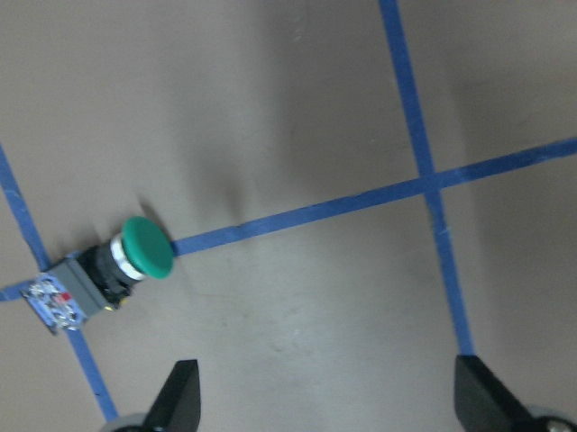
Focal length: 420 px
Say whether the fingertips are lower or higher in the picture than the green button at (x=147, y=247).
lower
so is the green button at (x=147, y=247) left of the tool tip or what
yes
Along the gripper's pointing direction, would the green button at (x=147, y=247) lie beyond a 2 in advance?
yes
